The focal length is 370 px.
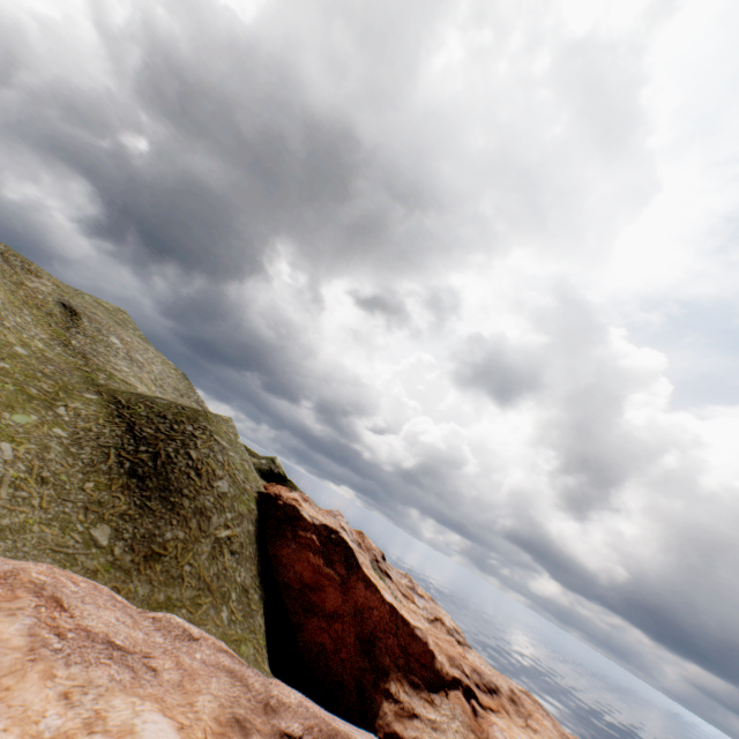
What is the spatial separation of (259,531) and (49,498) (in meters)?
17.0

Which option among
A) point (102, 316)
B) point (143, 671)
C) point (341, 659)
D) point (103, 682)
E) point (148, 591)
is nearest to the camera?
point (103, 682)

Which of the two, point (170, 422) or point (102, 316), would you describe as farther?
point (102, 316)

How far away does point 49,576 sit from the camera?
16.9m

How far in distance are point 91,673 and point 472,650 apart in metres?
51.1

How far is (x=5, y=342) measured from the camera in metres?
31.6

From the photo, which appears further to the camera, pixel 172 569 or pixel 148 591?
pixel 172 569

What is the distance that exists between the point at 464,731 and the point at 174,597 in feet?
89.6

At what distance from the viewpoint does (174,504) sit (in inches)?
1098

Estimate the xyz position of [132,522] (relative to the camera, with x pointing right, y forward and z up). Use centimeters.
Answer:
(-1585, 2469, -1022)

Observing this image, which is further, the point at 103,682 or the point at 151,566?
the point at 151,566

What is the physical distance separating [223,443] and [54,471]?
14.6 metres

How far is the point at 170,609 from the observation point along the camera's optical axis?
22.2 metres

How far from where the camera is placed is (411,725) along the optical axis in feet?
92.6

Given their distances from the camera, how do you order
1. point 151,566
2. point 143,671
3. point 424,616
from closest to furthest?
1. point 143,671
2. point 151,566
3. point 424,616

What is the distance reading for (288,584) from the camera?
33094 millimetres

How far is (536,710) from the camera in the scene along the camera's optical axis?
41.2 metres

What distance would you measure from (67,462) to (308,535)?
20651 mm

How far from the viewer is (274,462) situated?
59.8m

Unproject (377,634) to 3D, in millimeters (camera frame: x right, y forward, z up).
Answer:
(664, 32688, -23443)

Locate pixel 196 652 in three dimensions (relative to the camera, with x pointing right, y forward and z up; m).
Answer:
(-8.93, 19.11, -14.66)

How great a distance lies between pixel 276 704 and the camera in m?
19.2

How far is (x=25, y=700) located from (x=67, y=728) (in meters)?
1.69
